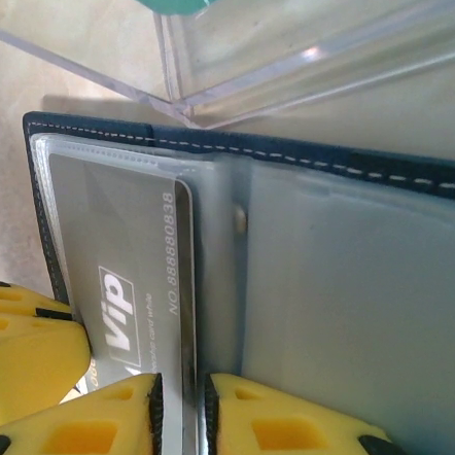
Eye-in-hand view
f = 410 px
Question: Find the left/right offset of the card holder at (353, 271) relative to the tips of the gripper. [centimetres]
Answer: It's 2.7 cm to the right.

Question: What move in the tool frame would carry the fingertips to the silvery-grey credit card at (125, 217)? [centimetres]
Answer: You'd move 1.4 cm to the left, 3.6 cm up and 1.8 cm forward.

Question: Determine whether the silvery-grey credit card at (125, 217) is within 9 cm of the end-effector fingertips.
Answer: yes

